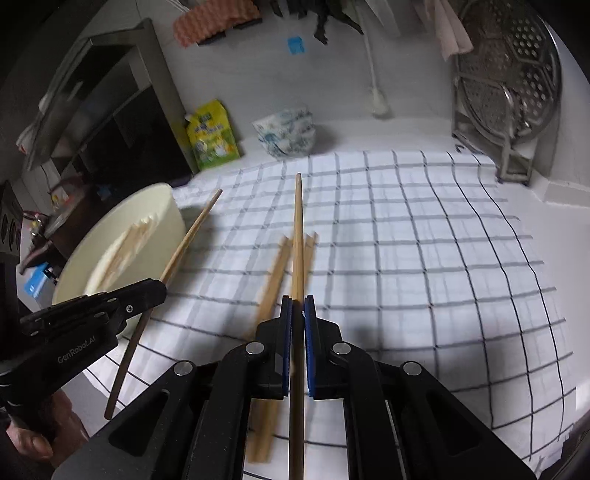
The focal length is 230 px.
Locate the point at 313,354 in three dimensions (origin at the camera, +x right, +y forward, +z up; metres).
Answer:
(0.006, 0.077, -0.038)

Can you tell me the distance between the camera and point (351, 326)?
0.179m

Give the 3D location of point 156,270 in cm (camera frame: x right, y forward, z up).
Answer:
(-16.6, 23.1, -2.1)

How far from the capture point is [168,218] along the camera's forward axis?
0.254 metres

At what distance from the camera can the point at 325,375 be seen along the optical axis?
0.070 metres

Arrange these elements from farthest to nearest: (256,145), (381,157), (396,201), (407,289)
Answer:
(256,145), (381,157), (396,201), (407,289)

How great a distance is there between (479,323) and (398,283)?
88 millimetres

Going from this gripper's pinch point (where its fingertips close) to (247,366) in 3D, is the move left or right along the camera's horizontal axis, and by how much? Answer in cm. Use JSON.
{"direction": "left", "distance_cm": 1.8}

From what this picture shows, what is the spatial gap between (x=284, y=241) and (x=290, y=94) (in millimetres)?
381

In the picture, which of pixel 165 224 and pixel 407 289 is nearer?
pixel 407 289

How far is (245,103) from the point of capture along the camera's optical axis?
45.5 cm

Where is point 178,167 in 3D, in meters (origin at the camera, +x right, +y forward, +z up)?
(-0.323, 0.529, 0.231)

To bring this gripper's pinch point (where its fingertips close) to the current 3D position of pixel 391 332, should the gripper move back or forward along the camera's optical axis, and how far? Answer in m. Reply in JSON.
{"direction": "forward", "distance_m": 0.036}

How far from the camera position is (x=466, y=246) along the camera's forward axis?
0.196 metres

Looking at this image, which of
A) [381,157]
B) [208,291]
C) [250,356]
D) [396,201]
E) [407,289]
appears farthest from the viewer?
[381,157]

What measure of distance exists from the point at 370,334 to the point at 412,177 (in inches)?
9.90

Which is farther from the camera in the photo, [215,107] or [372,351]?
[215,107]

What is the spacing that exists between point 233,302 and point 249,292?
20 millimetres

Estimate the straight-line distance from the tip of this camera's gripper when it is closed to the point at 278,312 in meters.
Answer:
0.078

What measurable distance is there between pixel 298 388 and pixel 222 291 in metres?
0.172

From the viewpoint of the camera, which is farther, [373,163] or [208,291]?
[373,163]

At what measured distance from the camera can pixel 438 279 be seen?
18.4 centimetres

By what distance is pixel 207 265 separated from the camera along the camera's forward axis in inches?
10.82

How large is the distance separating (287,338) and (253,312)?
13.4 cm

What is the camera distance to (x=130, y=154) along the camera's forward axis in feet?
1.659

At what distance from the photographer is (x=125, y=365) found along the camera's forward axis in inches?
4.54

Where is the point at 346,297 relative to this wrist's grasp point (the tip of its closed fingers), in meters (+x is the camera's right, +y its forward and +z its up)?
(0.044, 0.071, -0.005)
